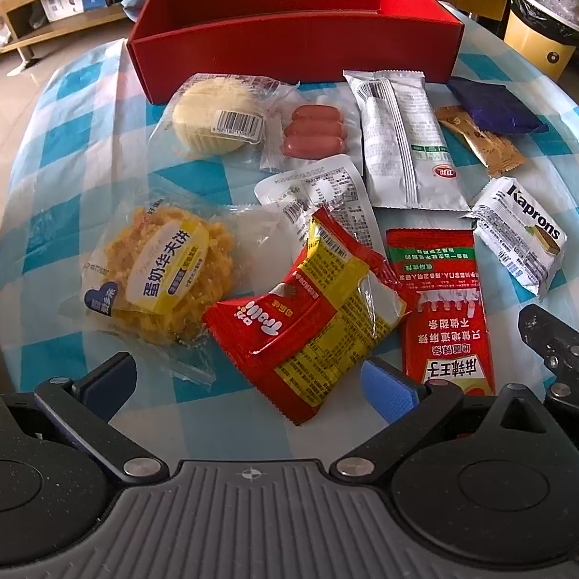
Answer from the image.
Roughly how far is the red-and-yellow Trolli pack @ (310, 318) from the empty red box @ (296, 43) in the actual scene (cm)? About 22.1 cm.
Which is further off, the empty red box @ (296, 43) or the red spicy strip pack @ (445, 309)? The empty red box.
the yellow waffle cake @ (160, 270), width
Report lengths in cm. About 6.8 cm.
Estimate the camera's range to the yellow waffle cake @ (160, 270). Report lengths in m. About 0.184 m.
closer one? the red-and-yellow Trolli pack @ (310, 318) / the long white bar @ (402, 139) The red-and-yellow Trolli pack.
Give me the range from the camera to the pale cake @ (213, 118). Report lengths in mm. About 216 mm.
